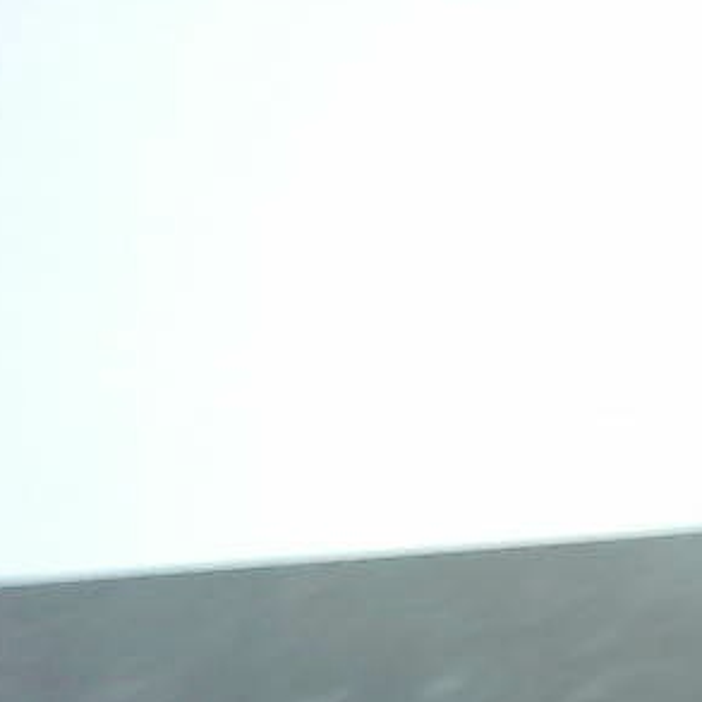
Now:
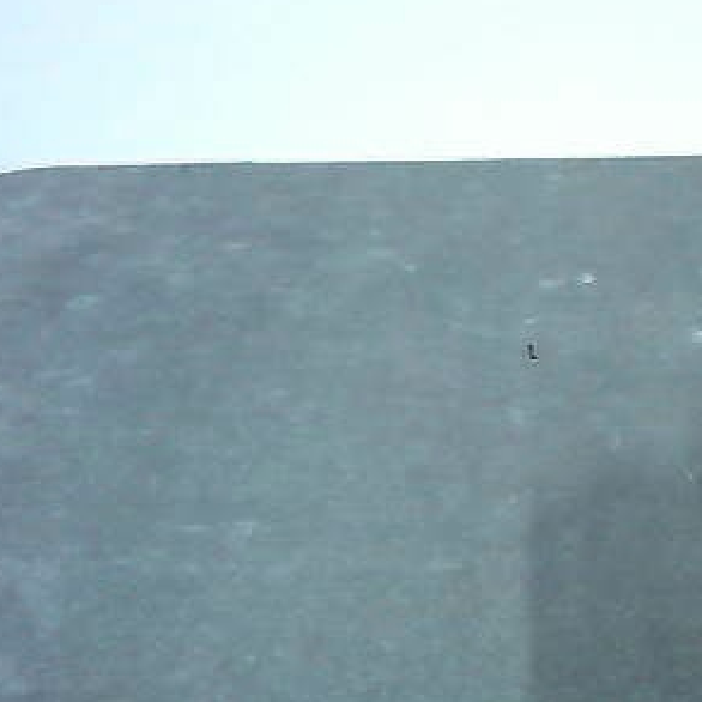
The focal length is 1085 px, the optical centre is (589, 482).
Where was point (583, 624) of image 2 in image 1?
out of view
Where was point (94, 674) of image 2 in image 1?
out of view
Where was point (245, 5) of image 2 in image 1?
[6, 456]
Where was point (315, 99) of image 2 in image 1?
[71, 529]
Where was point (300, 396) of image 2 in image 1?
out of view
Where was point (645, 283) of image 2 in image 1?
out of view
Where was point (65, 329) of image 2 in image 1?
out of view
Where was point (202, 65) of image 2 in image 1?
out of view
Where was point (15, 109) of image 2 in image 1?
out of view
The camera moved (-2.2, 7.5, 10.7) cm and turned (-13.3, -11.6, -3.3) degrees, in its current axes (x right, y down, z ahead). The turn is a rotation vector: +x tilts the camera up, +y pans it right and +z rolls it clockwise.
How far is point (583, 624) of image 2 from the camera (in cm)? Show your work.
In image 1: out of view, so can't triangulate
Depth ≈ 32.5 cm
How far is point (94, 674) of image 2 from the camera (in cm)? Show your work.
In image 1: out of view, so can't triangulate
Depth ≈ 30.6 cm
